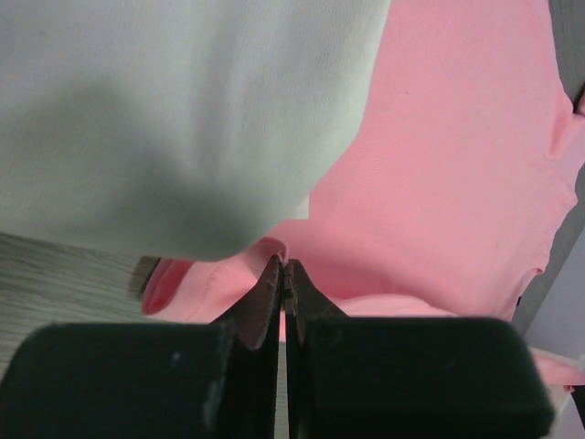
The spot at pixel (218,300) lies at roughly 7.2 in from the camera.
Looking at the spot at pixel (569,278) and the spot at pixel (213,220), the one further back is the spot at pixel (569,278).
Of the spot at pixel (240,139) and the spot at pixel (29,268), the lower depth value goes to the spot at pixel (240,139).
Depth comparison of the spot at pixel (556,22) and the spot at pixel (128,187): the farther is the spot at pixel (556,22).
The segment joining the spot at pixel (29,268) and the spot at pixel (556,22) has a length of 18.3 in.
